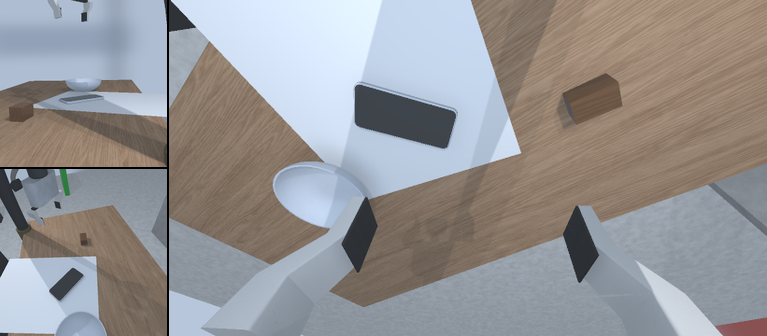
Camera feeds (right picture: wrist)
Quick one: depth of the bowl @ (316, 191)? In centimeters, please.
Depth: 45.3 centimeters.
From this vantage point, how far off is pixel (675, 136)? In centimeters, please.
It's roughly 36.3 centimeters from the lens.
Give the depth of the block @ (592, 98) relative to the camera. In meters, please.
About 0.295 meters.
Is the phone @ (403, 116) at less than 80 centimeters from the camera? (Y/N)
Y
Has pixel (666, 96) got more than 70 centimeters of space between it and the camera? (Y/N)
N
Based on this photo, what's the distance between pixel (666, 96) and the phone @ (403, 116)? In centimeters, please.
Somewhere around 36.7 centimeters.
